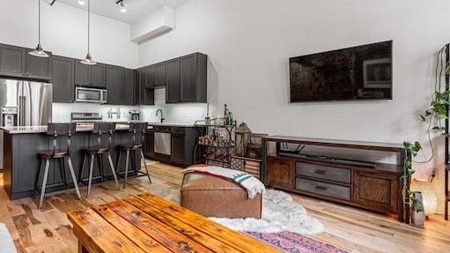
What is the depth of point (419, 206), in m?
2.535
